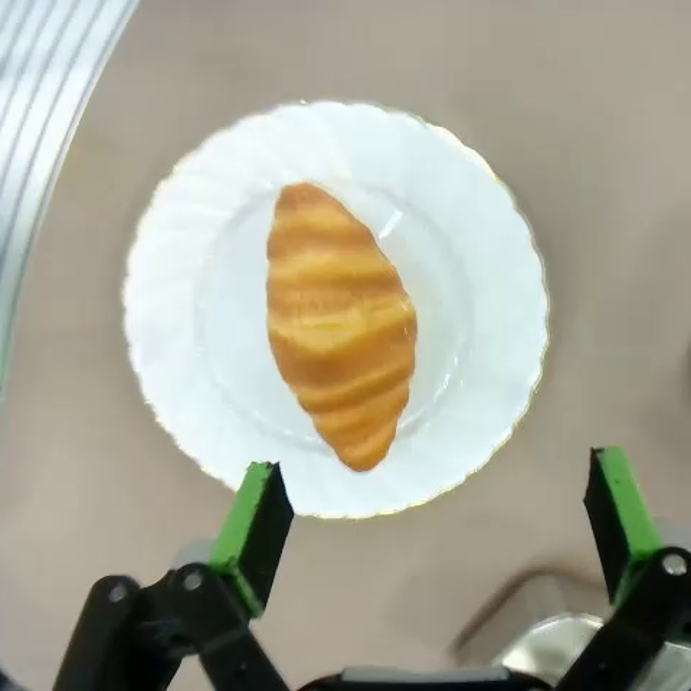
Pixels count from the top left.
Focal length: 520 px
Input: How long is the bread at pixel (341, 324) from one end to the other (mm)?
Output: 129
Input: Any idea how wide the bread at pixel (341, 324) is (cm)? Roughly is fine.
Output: 7
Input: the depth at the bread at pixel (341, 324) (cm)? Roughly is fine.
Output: 22
